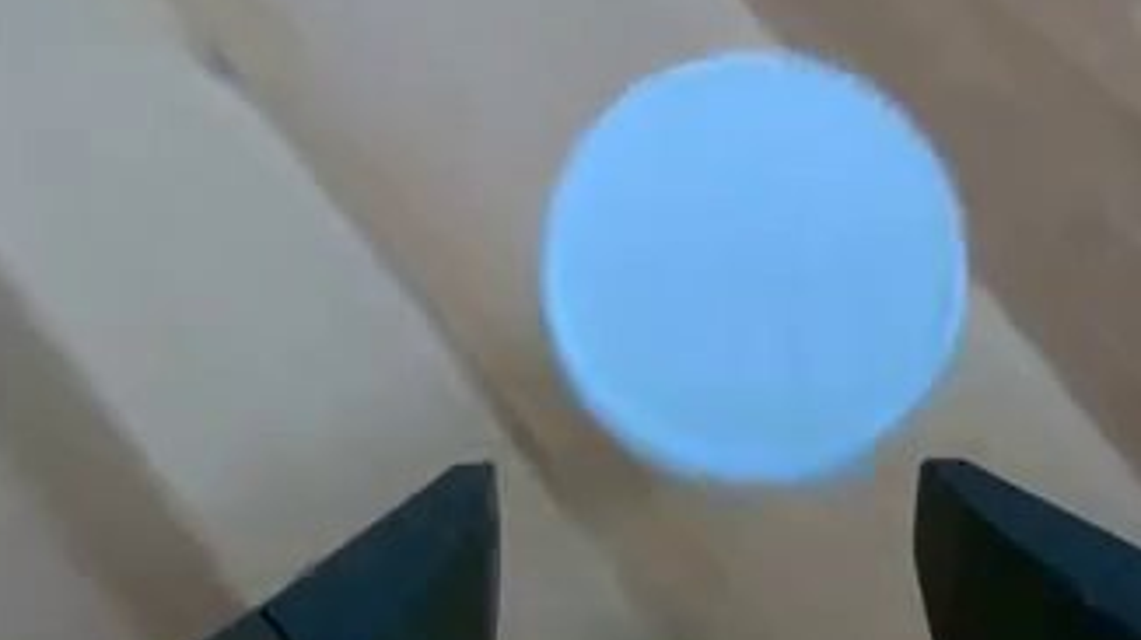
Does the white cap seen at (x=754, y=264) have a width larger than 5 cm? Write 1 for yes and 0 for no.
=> 0
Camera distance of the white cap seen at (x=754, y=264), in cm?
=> 7.2 cm
